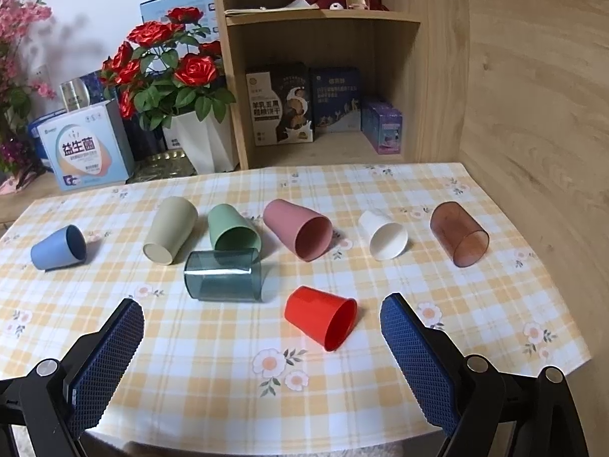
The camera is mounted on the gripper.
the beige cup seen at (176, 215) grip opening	6.3 centimetres
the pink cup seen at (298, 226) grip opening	6.5 centimetres
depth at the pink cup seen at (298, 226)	42.4 centimetres
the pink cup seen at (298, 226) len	11.7 centimetres
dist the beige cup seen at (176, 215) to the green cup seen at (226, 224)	10.7 centimetres
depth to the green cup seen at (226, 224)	44.2 centimetres
